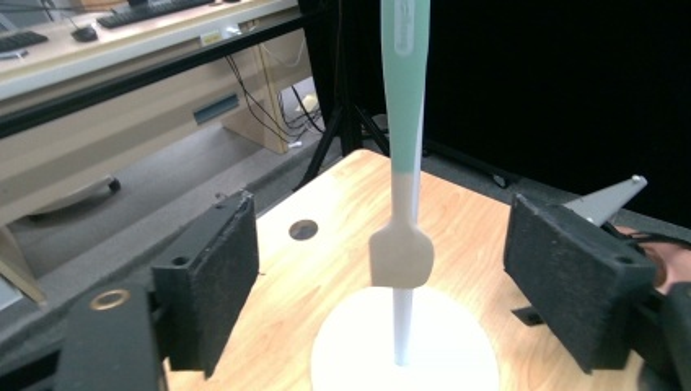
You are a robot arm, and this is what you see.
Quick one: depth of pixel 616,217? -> 132.6 centimeters
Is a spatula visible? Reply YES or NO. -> YES
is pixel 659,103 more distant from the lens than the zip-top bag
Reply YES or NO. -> I can't find the zip-top bag in this picture.
